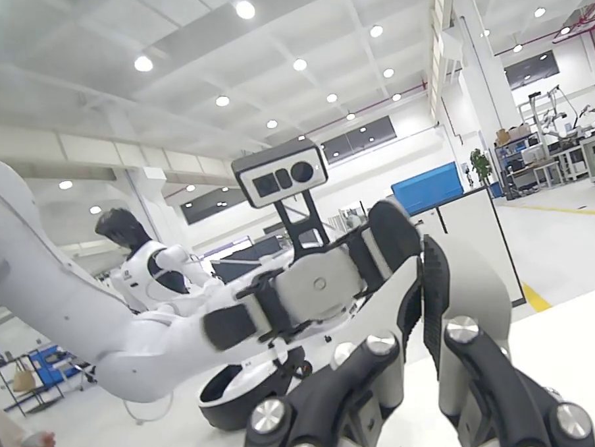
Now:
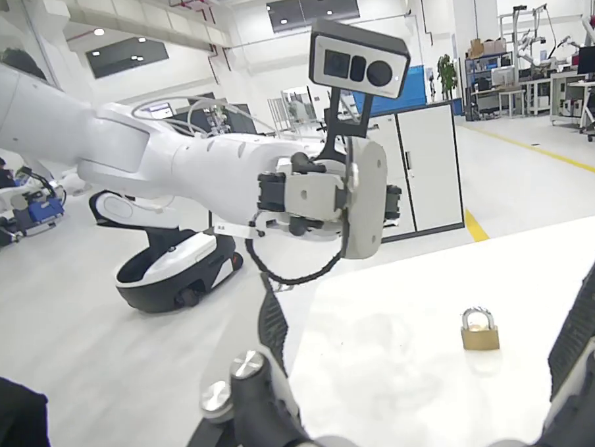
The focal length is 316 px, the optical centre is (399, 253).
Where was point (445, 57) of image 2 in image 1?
[476, 151]
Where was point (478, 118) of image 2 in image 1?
[519, 195]
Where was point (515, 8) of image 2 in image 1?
[530, 96]
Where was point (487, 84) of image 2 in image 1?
[520, 164]
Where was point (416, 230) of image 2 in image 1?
hidden
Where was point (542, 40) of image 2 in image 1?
[563, 115]
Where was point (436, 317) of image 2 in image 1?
hidden
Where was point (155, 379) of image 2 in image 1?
out of view
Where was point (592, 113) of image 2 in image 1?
out of view
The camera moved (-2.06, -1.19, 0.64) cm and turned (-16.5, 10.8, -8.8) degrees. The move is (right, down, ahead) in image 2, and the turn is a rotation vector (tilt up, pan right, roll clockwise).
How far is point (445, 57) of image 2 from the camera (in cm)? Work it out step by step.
Same point in image 1: (476, 151)
Lens distortion: small
With the camera's turn undone = (476, 151) rotated by (16.5, -10.8, 8.8) degrees = (445, 54)
Parallax in y = 54 - 57 = -3 px, too small to triangulate
Depth ≈ 648.2 cm
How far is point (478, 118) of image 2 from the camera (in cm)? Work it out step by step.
Same point in image 1: (519, 195)
Lens distortion: small
With the camera's turn undone = (519, 195) rotated by (16.5, -10.8, 8.8) degrees = (477, 115)
Parallax in y = 115 - 118 = -3 px, too small to triangulate
Depth ≈ 693.6 cm
